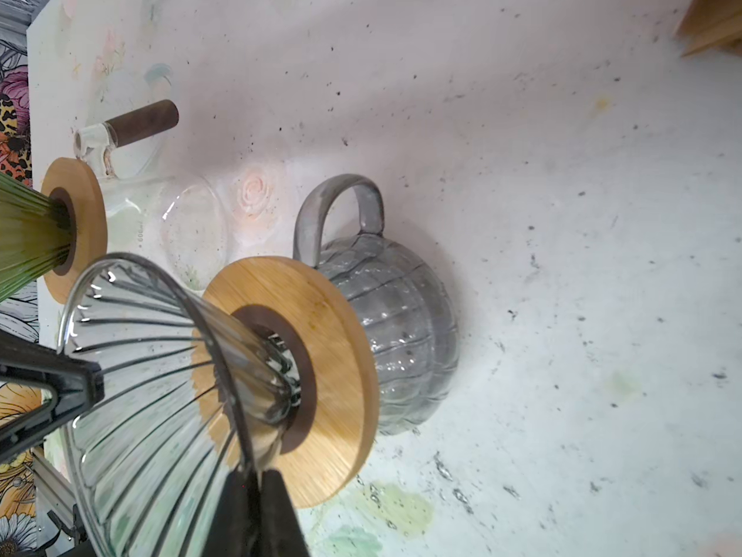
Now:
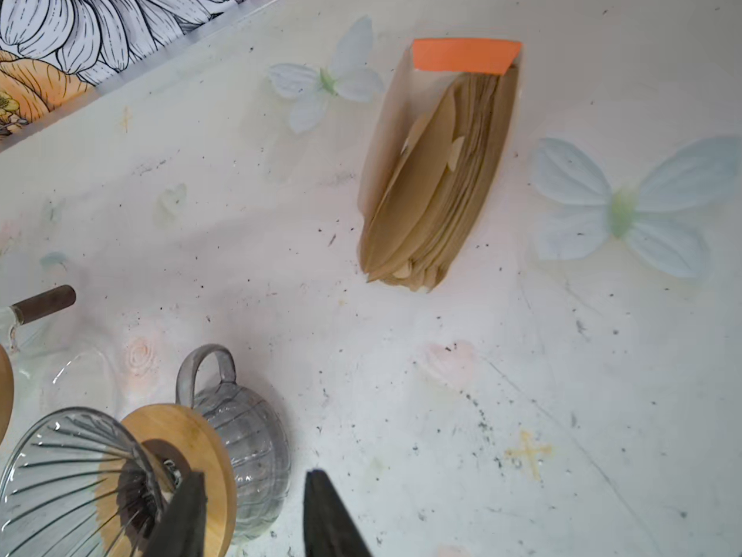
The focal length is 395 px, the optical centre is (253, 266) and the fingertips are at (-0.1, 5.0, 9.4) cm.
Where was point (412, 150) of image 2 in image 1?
out of view
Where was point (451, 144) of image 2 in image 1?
out of view
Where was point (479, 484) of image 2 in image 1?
out of view
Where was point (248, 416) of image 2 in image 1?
[399, 285]
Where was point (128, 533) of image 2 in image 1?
[228, 411]
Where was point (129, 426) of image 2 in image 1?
[224, 283]
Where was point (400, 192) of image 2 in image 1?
out of view
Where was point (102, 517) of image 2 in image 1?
[198, 387]
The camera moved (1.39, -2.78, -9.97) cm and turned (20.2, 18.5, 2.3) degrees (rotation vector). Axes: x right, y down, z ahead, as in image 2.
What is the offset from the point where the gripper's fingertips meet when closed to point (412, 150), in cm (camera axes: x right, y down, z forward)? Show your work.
In image 1: out of view, so can't triangulate
Estimated depth: about 23.4 cm
Right of the camera: about 9.4 cm
Down from the camera: about -6.4 cm
Offset = (right, down, depth) - fingertips = (9.4, -6.4, 23.4) - (-0.1, 5.0, 9.4) = (9.5, -11.4, 14.0) cm
Is that point where the fingertips would close? no
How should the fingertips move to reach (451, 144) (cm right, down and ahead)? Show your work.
In image 1: out of view, so can't triangulate
Estimated depth: about 22.5 cm
Right of the camera: about 11.3 cm
Down from the camera: about -6.5 cm
Offset = (right, down, depth) - fingertips = (11.3, -6.5, 22.5) - (-0.1, 5.0, 9.4) = (11.4, -11.5, 13.1) cm
Is that point where the fingertips would close? no
